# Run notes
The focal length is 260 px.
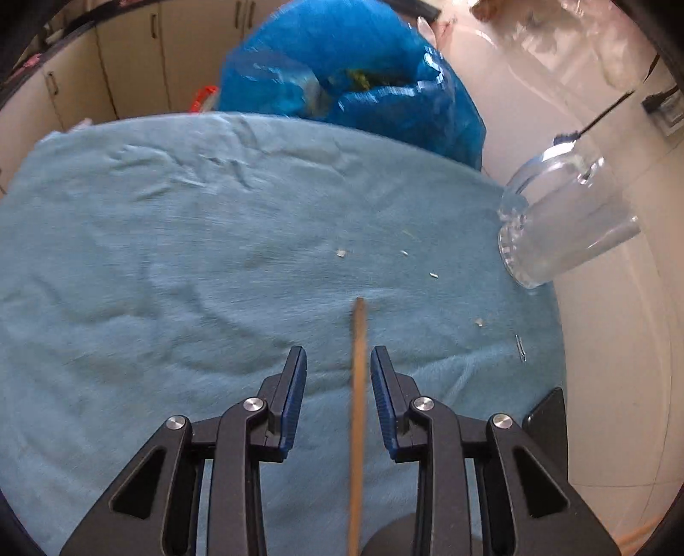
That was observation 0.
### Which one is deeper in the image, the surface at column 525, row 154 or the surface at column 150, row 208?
I'd go with the surface at column 525, row 154.

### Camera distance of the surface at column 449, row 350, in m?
Roughly 0.179 meters from the viewpoint.

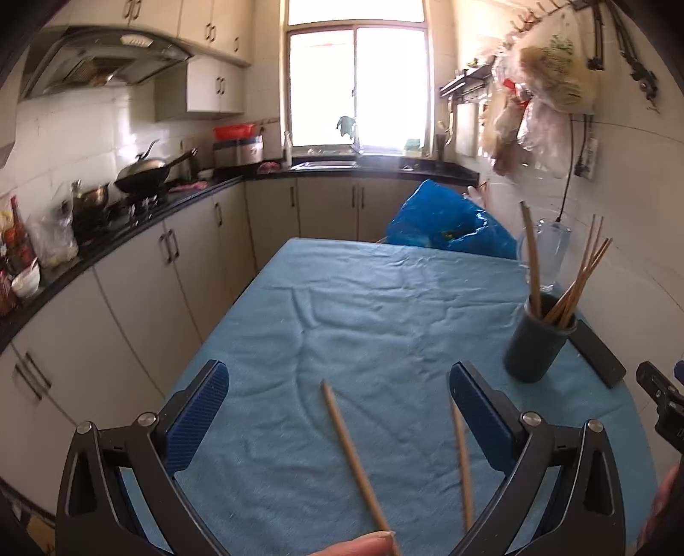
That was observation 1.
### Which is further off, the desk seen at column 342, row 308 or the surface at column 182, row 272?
The surface at column 182, row 272 lies farther out.

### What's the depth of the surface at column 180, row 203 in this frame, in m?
Roughly 0.971 meters.

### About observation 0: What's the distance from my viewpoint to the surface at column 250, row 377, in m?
The surface at column 250, row 377 sits about 0.138 meters away.

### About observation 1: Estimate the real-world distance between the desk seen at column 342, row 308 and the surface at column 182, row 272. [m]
About 0.957 meters.

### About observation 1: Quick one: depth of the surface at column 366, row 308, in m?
Around 0.423 meters.

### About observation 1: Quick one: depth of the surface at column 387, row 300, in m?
I'd say 0.442 meters.

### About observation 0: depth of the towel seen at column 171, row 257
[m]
0.144 meters, roughly.

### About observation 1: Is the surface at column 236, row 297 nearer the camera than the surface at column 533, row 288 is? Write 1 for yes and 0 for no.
0

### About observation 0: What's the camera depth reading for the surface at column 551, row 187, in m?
It's roughly 0.186 meters from the lens.

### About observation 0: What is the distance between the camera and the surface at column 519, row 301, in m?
Its depth is about 0.221 meters.

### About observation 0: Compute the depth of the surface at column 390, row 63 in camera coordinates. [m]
Somewhere near 0.349 meters.

